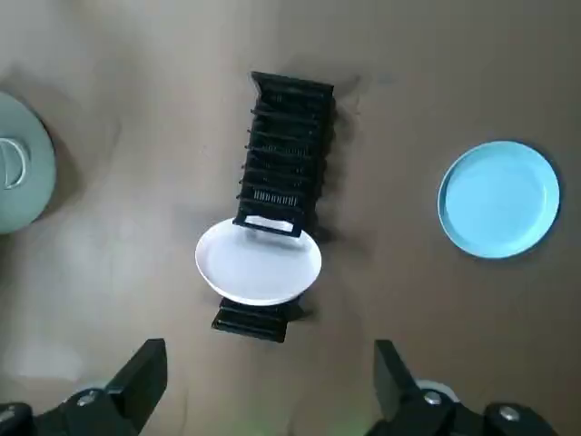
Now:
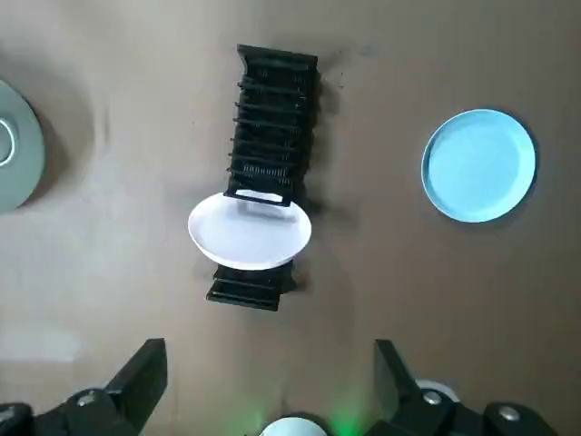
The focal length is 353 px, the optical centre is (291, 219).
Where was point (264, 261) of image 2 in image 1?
[271, 297]
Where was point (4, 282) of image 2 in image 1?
[11, 298]
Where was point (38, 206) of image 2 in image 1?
[47, 224]
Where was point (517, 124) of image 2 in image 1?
[541, 158]
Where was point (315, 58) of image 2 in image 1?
[331, 87]
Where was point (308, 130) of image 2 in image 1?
[321, 158]
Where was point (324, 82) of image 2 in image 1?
[339, 109]
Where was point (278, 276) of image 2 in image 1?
[285, 306]
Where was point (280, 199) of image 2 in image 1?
[290, 228]
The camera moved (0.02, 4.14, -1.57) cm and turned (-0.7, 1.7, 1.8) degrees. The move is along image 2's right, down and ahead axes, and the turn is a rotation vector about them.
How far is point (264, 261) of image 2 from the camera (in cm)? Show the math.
In image 1: (271, 297)
Lens distortion: small
Corrected for the turn = (271, 297) rotated by (0.7, -1.7, -1.8) degrees = (263, 293)
Parallax in y = 293 - 261 = 32 px
Pixels from centre = 293 - 219 = 74 px
Depth = (focal length · move down - pixels from centre · move ahead) / parallax = (353 · 4.14 - 74 · (-1.57)) / 32 = (1461.42 - (-116.18)) / 32 = 1577.6 / 32 = 49.3 cm
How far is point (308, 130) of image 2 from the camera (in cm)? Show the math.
In image 1: (321, 158)
Lens distortion: small
Corrected for the turn = (321, 158) rotated by (0.7, -1.7, -1.8) degrees = (309, 153)
Parallax in y = 153 - 130 = 23 px
Pixels from centre = 153 - 219 = -66 px
Depth = (focal length · move down - pixels from centre · move ahead) / parallax = (353 · 4.14 - (-66) · (-1.57)) / 23 = (1461.42 - 103.62) / 23 = 1357.8 / 23 = 59.0 cm
